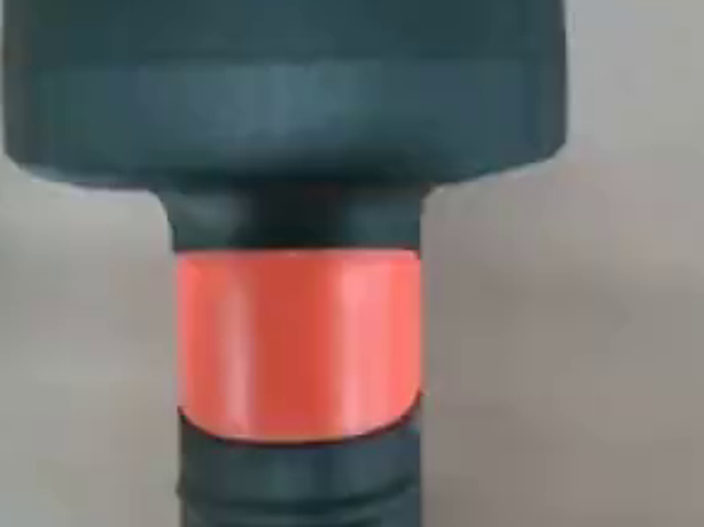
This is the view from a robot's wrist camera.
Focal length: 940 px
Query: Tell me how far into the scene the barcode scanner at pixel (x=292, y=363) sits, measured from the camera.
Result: The camera is separated from the barcode scanner at pixel (x=292, y=363) by 9.2 cm.
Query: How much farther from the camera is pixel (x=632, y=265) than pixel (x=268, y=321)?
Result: The depth of pixel (x=632, y=265) minus the depth of pixel (x=268, y=321) comes out to 23.5 cm.
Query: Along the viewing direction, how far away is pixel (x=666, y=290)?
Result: Pixel (x=666, y=290) is at a depth of 32.8 cm.
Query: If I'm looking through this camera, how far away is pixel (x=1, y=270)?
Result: The photo places pixel (x=1, y=270) at a depth of 32.1 cm.
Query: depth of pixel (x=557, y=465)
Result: Measured from the camera, pixel (x=557, y=465) is 33.5 cm away.
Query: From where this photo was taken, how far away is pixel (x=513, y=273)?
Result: The distance from the camera to pixel (x=513, y=273) is 32.6 cm.
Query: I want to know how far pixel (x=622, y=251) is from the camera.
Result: Pixel (x=622, y=251) has a depth from the camera of 32.5 cm.
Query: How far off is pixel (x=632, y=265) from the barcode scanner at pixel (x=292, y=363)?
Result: Between the barcode scanner at pixel (x=292, y=363) and pixel (x=632, y=265), the distance is 25.6 cm.
